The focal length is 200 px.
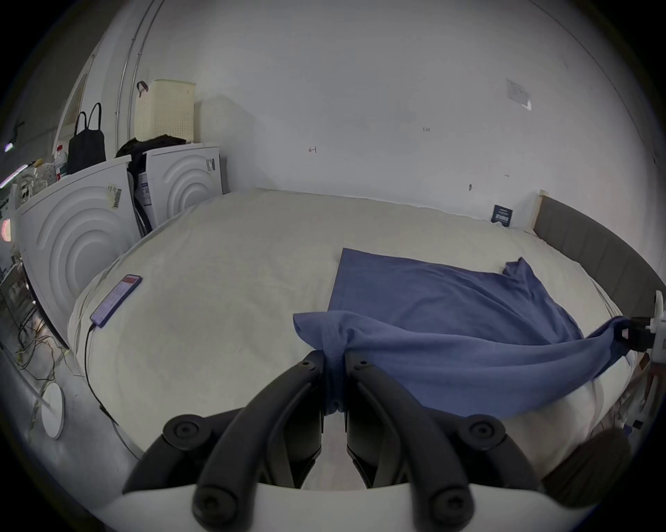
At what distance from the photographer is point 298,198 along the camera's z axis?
2.890 feet

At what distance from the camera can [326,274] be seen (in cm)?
38.0

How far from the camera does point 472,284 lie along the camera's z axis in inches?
13.91

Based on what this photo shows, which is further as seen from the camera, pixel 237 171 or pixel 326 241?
pixel 237 171

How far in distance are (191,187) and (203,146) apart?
256 millimetres

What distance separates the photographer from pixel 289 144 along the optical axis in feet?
3.413

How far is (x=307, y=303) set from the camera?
31.0 cm

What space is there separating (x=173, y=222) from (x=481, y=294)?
3.256ft

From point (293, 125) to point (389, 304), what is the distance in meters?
1.176

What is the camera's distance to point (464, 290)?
1.121ft

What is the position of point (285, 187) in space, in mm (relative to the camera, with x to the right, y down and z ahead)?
(-310, -515, 1188)

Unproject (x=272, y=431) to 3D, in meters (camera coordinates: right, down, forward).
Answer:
(-0.019, 0.051, 0.044)

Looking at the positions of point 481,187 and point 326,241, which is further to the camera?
point 481,187

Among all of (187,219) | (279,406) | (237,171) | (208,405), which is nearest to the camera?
(279,406)

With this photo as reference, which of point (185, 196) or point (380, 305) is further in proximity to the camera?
point (185, 196)

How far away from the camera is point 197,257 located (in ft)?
1.324

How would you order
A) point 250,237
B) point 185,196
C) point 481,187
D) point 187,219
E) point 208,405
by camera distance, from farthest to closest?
point 481,187, point 185,196, point 187,219, point 250,237, point 208,405

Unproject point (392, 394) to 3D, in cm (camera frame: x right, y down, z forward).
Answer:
(2.2, 4.9, 6.2)

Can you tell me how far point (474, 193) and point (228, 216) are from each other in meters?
1.348

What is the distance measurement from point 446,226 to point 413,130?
0.627 metres

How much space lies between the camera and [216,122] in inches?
38.72

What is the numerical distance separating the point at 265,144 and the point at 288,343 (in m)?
1.254

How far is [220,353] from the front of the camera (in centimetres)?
22.0
